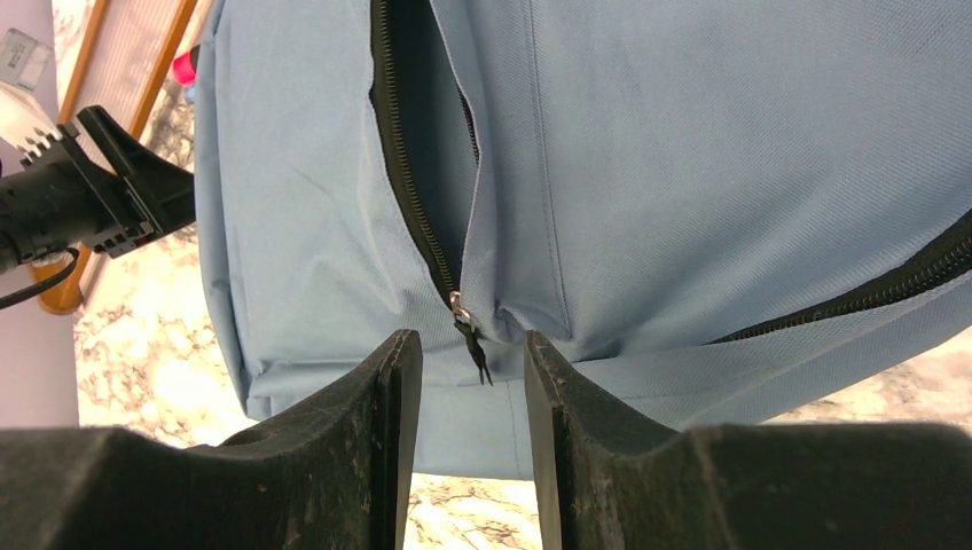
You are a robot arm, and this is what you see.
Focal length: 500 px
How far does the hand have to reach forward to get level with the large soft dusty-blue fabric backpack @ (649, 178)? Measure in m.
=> 0.082m.
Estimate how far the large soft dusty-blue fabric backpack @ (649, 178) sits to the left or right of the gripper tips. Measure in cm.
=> Roughly 7.2cm right.
